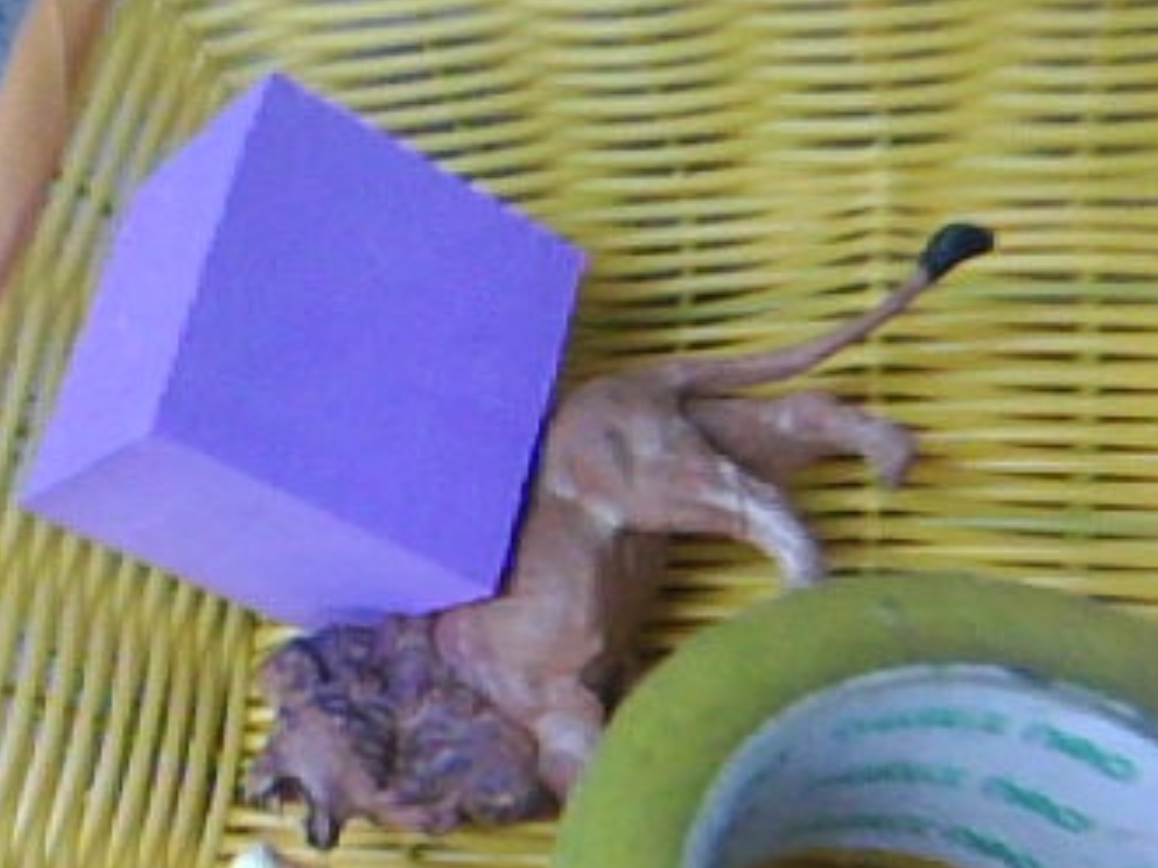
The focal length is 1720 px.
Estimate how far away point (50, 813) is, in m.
0.290
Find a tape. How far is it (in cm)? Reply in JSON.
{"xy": [1012, 733], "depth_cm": 21.9}
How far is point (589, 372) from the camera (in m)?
0.309
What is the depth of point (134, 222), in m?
0.282
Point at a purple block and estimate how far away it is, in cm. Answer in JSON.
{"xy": [313, 372], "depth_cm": 24.5}
